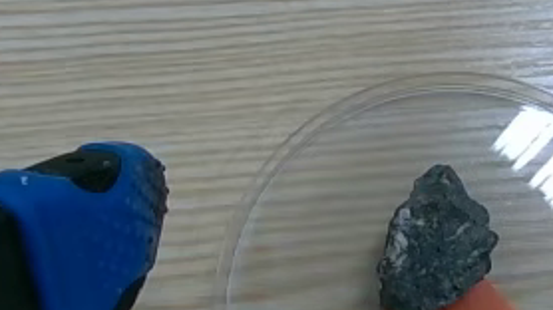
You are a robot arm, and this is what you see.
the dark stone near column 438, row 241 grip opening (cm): 2.7
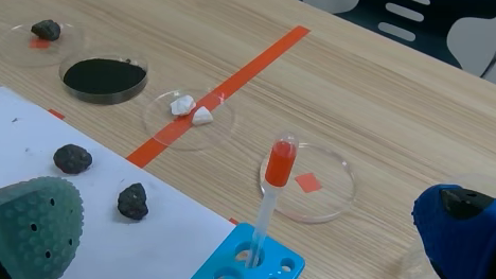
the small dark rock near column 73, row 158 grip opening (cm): 2.6
